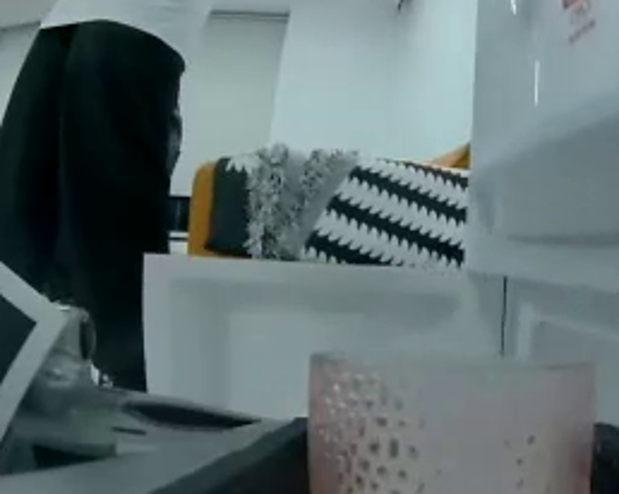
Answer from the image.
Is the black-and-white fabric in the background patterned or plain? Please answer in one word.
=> Patterned
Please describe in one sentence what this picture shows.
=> The picture shows an indoor scene with a textured, translucent pinkish container in the foreground, white panels behind it, a black-and-white patterned textile draped over something yellow-orange, and a person in dark clothing standing on the left.
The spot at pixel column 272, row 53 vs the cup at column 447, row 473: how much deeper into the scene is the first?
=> approximately 327.0 cm
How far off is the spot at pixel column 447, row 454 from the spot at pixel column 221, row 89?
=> approximately 377.2 cm
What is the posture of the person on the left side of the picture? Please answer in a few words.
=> Standing upright
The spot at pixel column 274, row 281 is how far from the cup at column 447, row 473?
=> approximately 23.4 cm
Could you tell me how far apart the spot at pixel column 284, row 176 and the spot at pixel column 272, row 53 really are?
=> approximately 323.2 cm
